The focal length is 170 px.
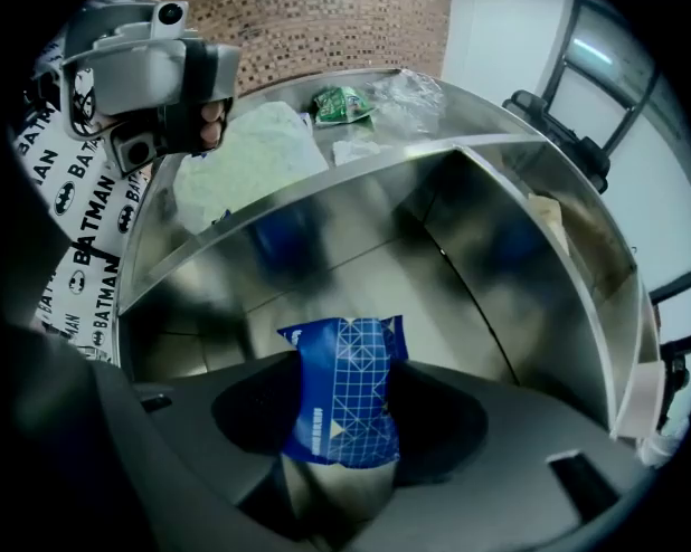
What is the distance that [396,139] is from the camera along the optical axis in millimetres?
204

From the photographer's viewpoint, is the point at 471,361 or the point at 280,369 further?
the point at 471,361

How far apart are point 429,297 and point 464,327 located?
3.6 cm

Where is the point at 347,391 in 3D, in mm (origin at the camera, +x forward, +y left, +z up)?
(77, -1, -60)

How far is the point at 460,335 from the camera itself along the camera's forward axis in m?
0.106

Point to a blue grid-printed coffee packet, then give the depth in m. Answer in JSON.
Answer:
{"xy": [344, 390], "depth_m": 0.077}

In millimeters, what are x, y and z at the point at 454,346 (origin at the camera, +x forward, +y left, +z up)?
(104, -78, -52)

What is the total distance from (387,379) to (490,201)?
0.111 metres

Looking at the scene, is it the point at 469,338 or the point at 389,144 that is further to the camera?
the point at 389,144

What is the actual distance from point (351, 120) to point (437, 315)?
11.85 inches

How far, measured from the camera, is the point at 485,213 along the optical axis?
78 millimetres

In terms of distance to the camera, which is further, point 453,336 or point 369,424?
point 453,336

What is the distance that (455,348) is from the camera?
0.104m

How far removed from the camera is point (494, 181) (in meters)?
0.062

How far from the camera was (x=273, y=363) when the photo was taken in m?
0.071

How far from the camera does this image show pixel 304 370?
0.260ft

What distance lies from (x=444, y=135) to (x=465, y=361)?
0.327 meters

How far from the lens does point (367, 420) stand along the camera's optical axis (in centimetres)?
7.3
